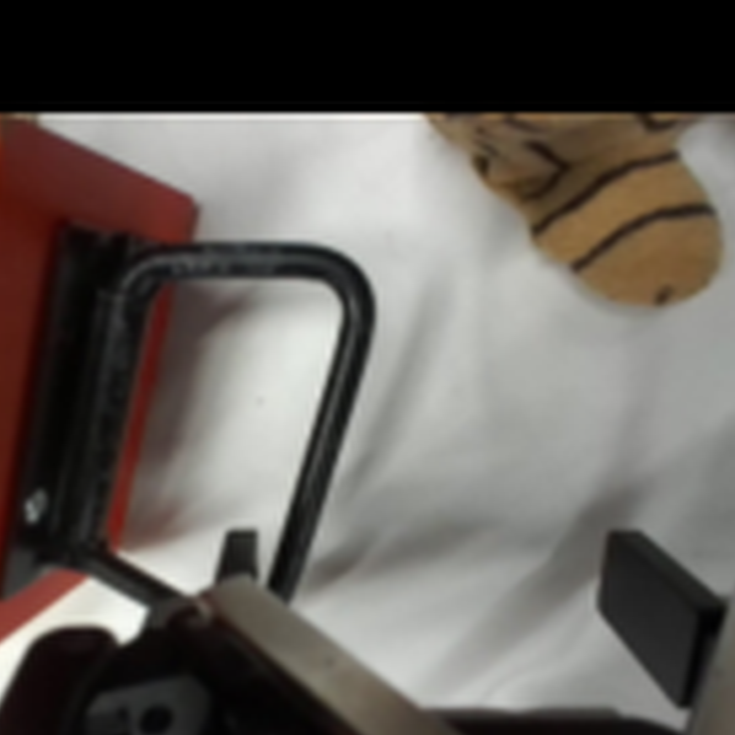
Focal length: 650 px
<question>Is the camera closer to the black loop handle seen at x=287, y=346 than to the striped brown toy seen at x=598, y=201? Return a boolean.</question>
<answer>False</answer>
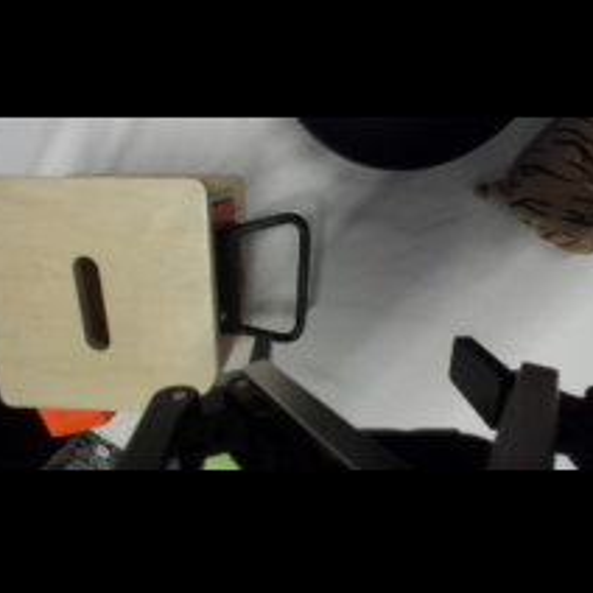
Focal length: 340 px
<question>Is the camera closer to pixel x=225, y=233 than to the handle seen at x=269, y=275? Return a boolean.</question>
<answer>True</answer>
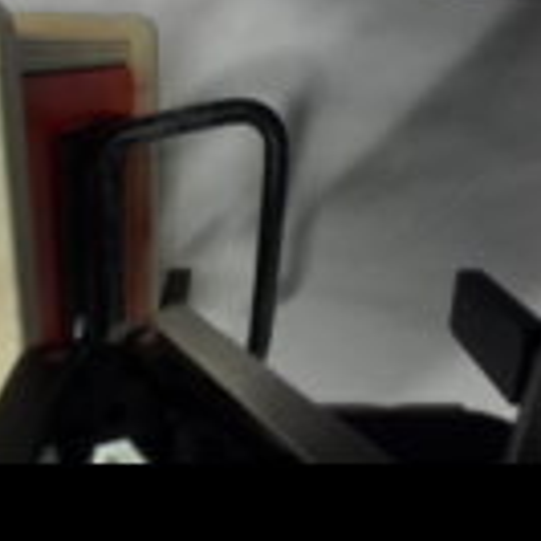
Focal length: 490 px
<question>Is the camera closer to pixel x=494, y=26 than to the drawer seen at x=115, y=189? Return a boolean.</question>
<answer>False</answer>
